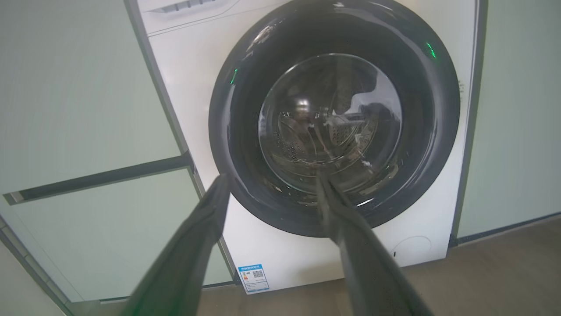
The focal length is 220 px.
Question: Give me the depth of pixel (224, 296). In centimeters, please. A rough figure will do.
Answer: 67 cm.

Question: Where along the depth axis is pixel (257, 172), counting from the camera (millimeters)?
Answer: 461 mm.

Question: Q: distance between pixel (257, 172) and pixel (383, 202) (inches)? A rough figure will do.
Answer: 11 in.

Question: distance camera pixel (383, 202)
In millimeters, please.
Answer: 473 mm.

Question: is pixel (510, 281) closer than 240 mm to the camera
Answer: No.

